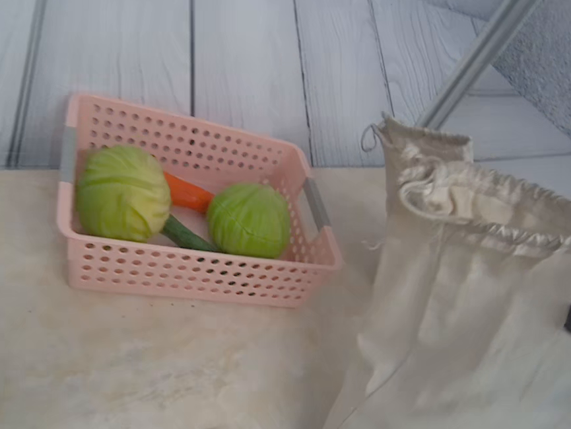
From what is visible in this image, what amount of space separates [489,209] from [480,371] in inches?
3.69

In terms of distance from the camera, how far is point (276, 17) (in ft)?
1.90

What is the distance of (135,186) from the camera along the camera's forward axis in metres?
0.41

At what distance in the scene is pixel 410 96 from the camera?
796mm

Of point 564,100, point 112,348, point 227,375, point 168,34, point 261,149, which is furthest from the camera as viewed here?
point 564,100

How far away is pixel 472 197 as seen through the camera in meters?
0.30

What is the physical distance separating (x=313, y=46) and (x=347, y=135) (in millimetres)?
176

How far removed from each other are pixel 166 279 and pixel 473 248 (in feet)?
0.90

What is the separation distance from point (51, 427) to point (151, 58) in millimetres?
375

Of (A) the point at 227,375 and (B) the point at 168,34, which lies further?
(B) the point at 168,34

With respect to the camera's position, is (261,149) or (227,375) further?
(261,149)

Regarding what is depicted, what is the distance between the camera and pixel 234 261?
0.43m

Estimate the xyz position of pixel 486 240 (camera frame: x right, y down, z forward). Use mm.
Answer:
(109, 16, 262)

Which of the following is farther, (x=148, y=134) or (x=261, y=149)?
(x=261, y=149)

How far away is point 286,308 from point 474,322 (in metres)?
0.27

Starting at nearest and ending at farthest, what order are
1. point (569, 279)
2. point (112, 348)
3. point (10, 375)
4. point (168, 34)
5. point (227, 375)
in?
point (569, 279), point (10, 375), point (112, 348), point (227, 375), point (168, 34)

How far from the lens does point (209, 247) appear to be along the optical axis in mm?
481

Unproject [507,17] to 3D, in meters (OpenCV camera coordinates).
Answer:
(0.319, -0.263, 0.748)

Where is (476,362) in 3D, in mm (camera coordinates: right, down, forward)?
(112, 84, 270)

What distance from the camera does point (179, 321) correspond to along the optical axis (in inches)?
17.03

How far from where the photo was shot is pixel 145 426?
0.35 meters

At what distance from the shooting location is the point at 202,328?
0.44 meters

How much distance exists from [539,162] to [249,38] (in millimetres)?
498
